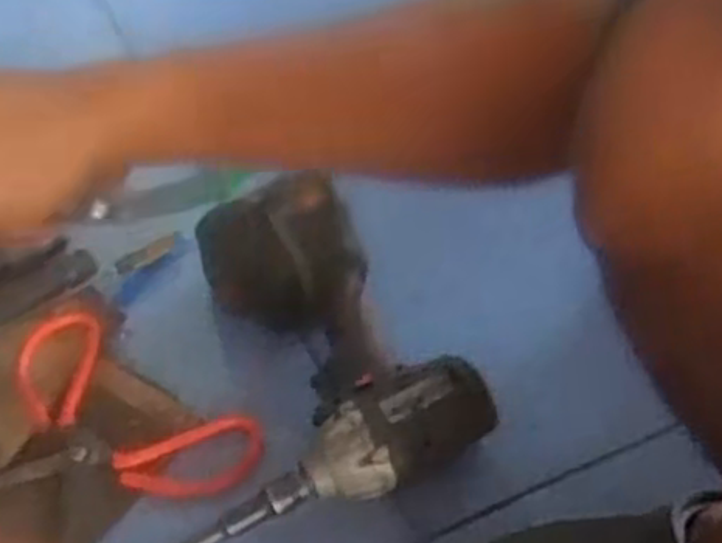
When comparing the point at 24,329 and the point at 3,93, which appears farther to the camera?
the point at 24,329

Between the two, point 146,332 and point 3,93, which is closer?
point 3,93

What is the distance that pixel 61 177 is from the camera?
0.379m

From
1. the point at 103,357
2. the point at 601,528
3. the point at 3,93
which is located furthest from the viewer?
the point at 103,357

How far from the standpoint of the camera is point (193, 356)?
2.501ft

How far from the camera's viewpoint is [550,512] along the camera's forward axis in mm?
681

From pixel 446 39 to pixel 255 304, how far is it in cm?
40.0

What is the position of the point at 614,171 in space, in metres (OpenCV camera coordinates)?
(0.075, -0.030, 0.302)

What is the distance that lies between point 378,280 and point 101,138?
0.434 metres

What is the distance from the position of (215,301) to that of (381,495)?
0.704ft

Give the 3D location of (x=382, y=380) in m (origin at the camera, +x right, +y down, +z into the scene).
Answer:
(0.015, 0.073, 0.684)

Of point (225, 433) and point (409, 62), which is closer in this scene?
point (409, 62)

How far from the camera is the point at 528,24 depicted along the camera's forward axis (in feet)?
1.353

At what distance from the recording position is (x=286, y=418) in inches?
28.58

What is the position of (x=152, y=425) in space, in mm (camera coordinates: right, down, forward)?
(-145, 108, 715)

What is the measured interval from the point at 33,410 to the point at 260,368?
16.2 centimetres

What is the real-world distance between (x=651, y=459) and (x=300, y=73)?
1.393 ft

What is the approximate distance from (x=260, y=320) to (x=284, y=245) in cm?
6.2

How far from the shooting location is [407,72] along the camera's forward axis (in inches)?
16.26

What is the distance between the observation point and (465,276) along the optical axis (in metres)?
0.804

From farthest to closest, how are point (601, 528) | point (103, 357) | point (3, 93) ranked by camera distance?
point (103, 357), point (601, 528), point (3, 93)

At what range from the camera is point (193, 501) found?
2.218 ft

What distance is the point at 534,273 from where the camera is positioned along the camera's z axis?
806 millimetres
